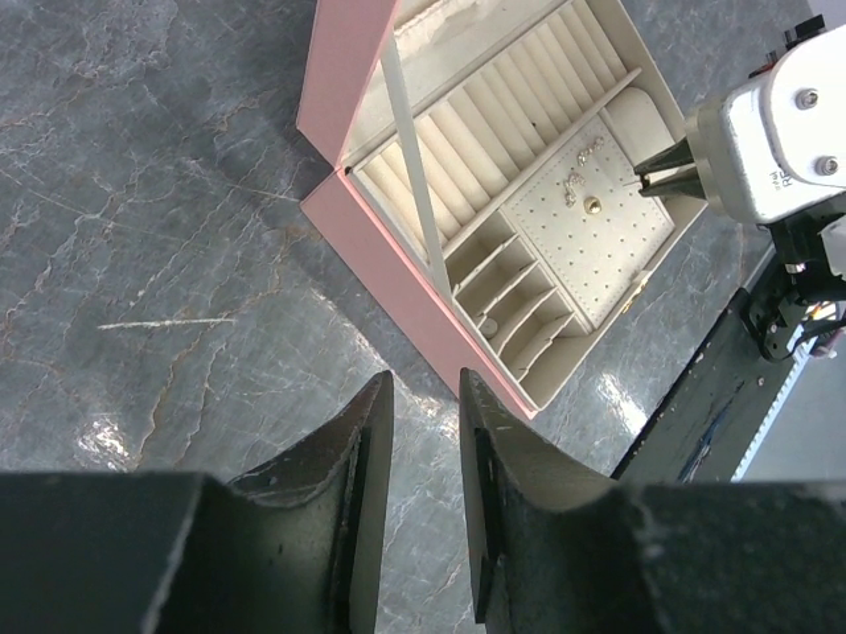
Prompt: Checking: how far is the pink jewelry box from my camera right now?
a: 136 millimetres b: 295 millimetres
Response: b

